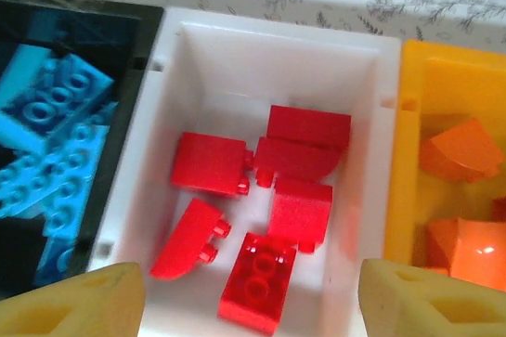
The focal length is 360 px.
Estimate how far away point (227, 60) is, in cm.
21.1
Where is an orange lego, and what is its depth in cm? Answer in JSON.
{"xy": [463, 153], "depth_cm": 20.2}
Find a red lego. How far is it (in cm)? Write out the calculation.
Position in the image: (253, 297)
Edge pixels: (244, 325), (276, 239)
Size in the image = √((276 − 244)² + (325 − 239)²) = 92 px
Real size ≈ 4.8 cm
Depth = focal length × real size / size in the image = 360 × 4.8 / 92 = 18.8 cm
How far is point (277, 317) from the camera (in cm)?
18.1
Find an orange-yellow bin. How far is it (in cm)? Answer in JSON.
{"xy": [451, 84], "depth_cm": 18.6}
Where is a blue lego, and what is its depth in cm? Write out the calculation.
Position in the image: (32, 122)
Edge pixels: (1, 143), (83, 61)
Size in the image = √((83 − 1)² + (143 − 61)²) = 116 px
Real size ≈ 7.1 cm
Depth = focal length × real size / size in the image = 360 × 7.1 / 116 = 22.0 cm
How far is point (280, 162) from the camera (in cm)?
20.6
